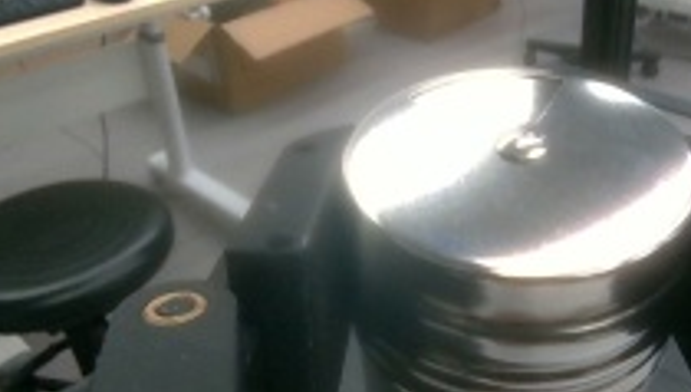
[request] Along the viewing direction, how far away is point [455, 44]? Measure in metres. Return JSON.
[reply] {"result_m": 2.69}
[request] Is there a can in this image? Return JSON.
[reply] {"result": true}
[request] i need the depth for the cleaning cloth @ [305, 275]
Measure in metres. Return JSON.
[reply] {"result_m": null}
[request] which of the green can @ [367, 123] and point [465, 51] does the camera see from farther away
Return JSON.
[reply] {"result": null}
